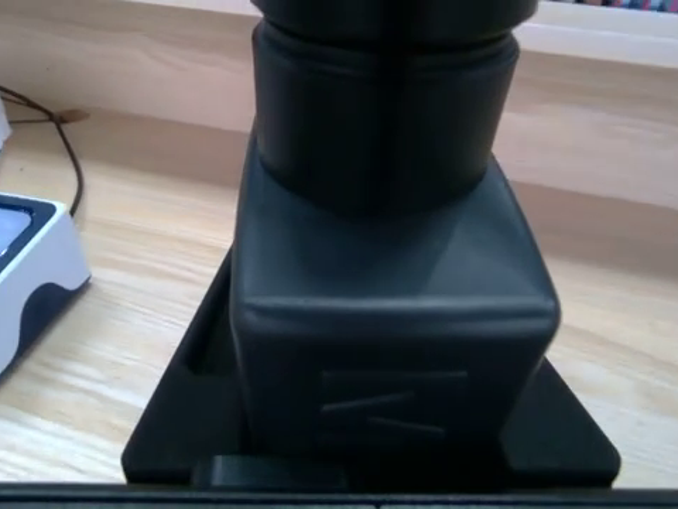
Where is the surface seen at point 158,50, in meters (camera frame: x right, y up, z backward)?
(-0.211, 0.238, -0.525)

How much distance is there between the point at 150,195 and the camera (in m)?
0.44

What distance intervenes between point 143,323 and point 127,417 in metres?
0.07

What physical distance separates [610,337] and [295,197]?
1.117ft

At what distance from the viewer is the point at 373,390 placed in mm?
61

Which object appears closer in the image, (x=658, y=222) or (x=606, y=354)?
(x=606, y=354)

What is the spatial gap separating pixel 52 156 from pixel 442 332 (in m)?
0.55

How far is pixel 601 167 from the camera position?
0.47m

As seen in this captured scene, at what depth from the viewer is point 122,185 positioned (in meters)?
0.45

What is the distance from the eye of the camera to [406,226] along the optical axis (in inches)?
2.51

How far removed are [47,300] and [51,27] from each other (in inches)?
16.95

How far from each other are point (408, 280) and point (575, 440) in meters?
0.04

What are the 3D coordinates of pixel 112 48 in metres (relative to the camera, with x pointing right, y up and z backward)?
(-0.274, 0.248, -0.539)

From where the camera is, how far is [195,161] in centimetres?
49.5

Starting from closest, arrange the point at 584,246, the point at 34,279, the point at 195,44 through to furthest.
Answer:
the point at 34,279
the point at 584,246
the point at 195,44

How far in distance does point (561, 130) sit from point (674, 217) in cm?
13.8

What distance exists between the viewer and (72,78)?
0.58m

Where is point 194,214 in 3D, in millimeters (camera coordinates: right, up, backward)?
(-133, 36, -416)

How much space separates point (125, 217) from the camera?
1.335ft

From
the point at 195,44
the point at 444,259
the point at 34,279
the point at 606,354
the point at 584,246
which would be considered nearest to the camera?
the point at 444,259

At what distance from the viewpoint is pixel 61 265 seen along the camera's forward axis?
29.6cm

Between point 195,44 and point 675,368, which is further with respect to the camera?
point 195,44

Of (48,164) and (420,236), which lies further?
(48,164)
